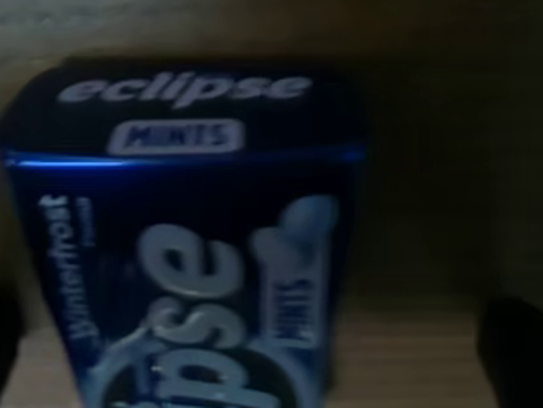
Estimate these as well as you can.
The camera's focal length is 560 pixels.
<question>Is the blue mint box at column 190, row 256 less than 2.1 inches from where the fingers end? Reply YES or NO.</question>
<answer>YES</answer>
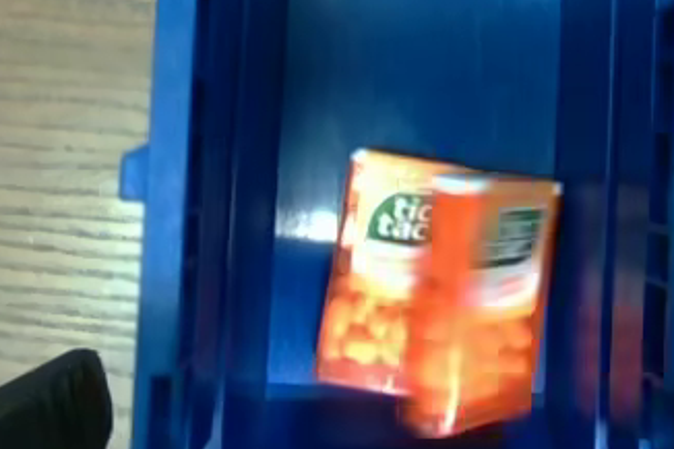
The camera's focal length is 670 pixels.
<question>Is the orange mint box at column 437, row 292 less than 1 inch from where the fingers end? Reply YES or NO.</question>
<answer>NO</answer>
